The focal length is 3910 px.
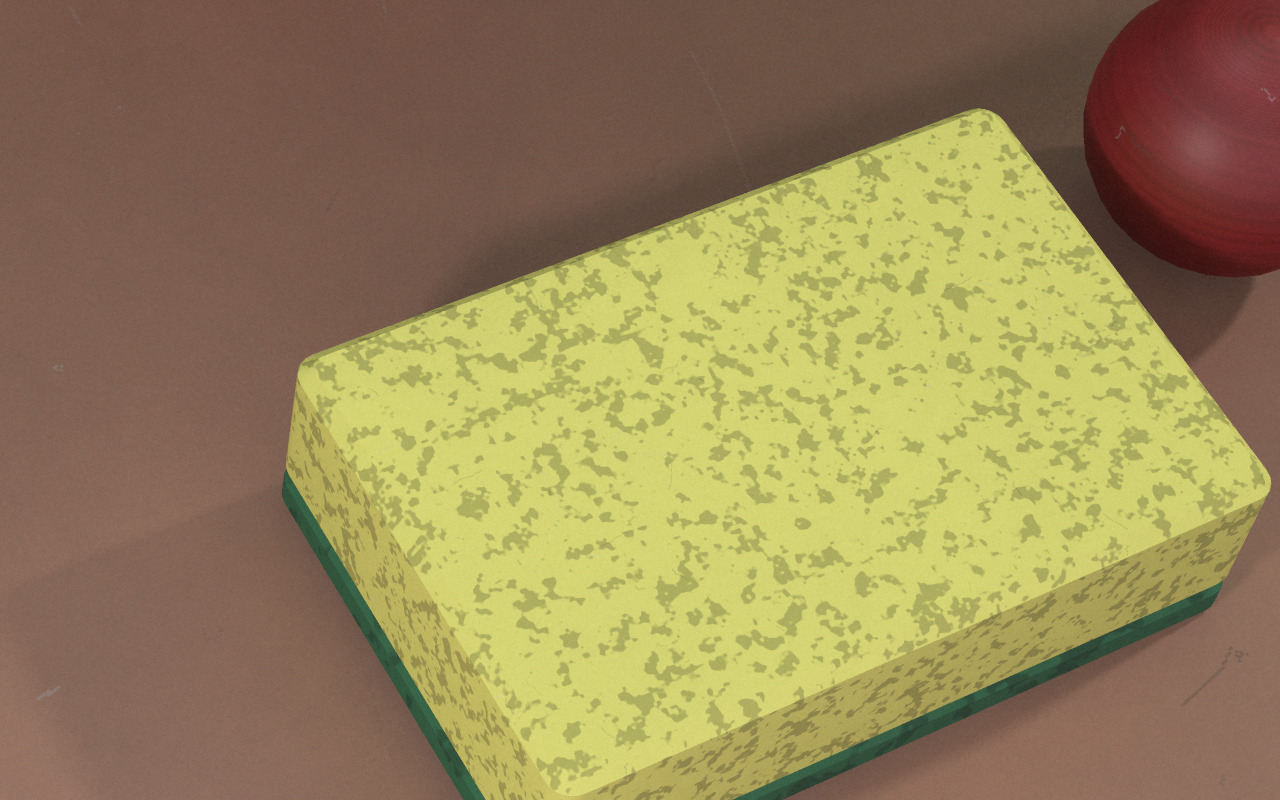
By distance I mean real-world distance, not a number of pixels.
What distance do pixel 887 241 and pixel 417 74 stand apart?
8.4cm

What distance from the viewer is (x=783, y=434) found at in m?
0.508

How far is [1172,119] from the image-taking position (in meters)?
0.545

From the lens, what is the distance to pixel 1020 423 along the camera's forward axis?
51.5cm

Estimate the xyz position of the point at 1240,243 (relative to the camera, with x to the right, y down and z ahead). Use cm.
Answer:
(8.5, -2.2, 55.0)

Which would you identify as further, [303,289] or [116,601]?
[303,289]

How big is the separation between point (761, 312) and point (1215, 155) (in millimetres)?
72

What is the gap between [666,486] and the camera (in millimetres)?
501

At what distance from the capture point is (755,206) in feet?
1.737

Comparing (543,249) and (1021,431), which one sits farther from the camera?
(543,249)

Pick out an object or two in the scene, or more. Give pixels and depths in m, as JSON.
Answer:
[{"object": "sponge", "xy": [768, 482], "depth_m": 0.503}]

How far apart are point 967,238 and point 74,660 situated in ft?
0.435

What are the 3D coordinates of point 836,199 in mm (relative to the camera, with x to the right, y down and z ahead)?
(27, -27, 532)

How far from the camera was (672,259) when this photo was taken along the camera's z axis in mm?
522

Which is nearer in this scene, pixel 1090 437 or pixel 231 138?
pixel 1090 437

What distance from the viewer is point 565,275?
518mm

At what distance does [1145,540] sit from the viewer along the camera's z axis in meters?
0.508

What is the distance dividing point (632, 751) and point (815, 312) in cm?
7.4
